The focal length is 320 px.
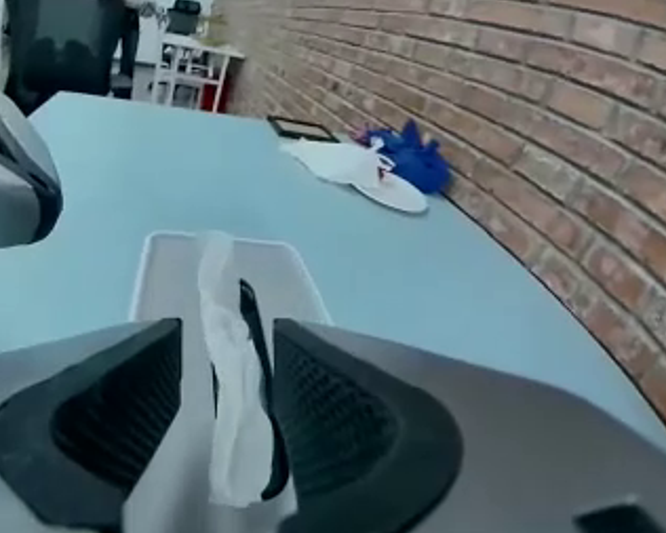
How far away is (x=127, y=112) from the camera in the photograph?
452 millimetres

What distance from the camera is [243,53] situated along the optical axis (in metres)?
1.864

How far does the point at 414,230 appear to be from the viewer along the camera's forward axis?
505mm

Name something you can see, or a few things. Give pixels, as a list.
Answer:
- tissue (230, 357)

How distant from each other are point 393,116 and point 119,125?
664 millimetres

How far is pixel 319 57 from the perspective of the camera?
1.057 m

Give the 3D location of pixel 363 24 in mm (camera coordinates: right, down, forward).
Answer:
(146, -726, 831)

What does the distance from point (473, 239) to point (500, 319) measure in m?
0.201

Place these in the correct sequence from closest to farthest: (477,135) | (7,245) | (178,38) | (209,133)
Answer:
(7,245), (209,133), (477,135), (178,38)

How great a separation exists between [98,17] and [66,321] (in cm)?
138.1

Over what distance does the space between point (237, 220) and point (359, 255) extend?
0.483 ft

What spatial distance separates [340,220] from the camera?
0.438 m

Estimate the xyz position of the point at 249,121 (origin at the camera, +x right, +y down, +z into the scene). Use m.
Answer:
(-0.176, -0.324, 0.649)

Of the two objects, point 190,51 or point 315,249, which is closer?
point 315,249

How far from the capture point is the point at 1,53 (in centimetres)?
157.7

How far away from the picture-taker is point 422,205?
572 millimetres

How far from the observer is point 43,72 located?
2.498 ft

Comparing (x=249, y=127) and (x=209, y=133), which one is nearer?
(x=209, y=133)
